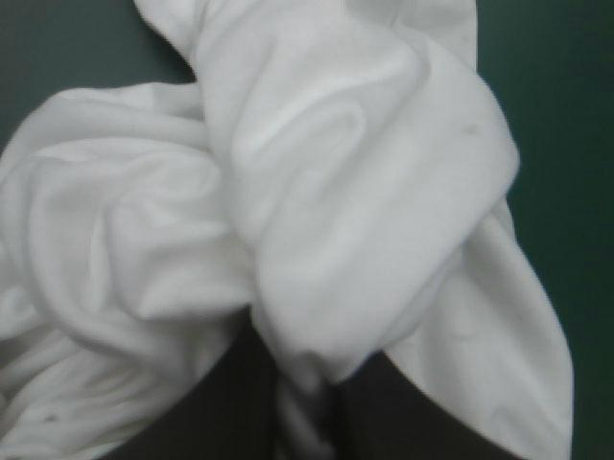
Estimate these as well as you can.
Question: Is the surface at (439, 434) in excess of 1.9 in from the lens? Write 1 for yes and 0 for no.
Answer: 1

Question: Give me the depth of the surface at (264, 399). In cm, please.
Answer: about 7.4 cm

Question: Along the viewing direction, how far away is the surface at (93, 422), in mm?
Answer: about 112 mm

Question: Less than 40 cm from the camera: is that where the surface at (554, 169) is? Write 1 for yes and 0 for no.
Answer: 1

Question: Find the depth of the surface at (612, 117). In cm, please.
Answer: about 18.3 cm

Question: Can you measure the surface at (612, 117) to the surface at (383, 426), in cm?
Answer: about 17.2 cm

